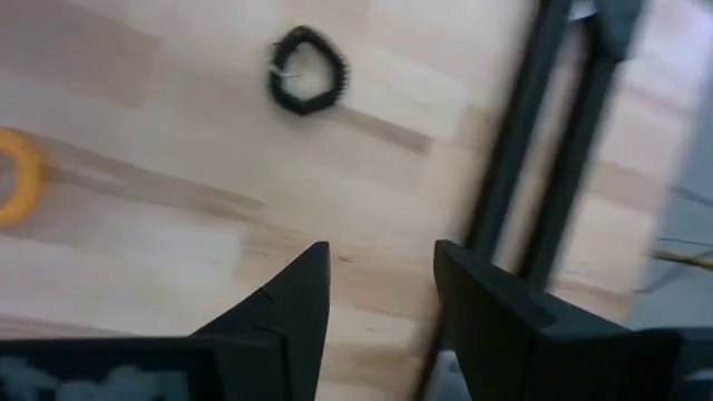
Quick one: is the black spring keychain at column 303, row 35 under 3 centimetres wide? nope
So how far away from us is the orange keychain at column 28, row 196 in this picture, in cm? Round it. Don't use digits. twenty centimetres
